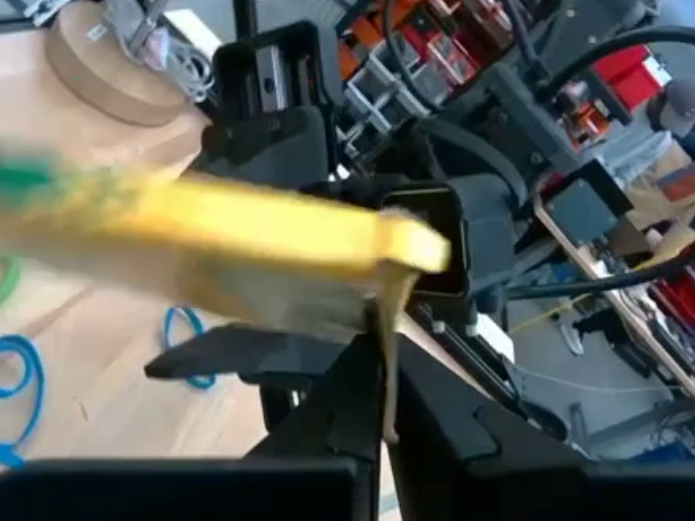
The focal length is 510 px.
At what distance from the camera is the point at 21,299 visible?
330 millimetres

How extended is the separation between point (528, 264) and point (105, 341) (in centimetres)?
250.9

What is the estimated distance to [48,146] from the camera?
0.419m

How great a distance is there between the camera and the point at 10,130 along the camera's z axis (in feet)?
1.316

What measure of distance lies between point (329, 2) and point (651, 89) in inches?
62.18

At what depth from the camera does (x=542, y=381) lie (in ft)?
10.353

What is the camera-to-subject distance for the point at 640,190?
7.650 ft

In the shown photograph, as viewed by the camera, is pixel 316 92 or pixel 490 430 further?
pixel 316 92

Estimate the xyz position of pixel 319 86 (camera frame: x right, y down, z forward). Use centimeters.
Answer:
(-1.1, -7.1, 20.7)

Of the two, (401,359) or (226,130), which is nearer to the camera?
(401,359)

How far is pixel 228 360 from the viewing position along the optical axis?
17.6 centimetres

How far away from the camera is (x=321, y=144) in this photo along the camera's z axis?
197 millimetres

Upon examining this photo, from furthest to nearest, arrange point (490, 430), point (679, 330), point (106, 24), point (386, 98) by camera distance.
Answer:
point (679, 330) → point (386, 98) → point (106, 24) → point (490, 430)

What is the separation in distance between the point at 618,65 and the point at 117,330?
2148 mm

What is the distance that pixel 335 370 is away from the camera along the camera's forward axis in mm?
85

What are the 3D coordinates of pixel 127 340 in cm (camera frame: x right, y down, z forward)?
(-16.3, 5.9, 37.0)

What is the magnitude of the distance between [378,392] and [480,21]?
2225 millimetres
